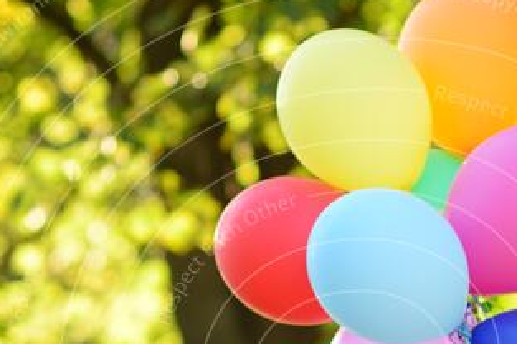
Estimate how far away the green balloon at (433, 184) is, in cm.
519.5
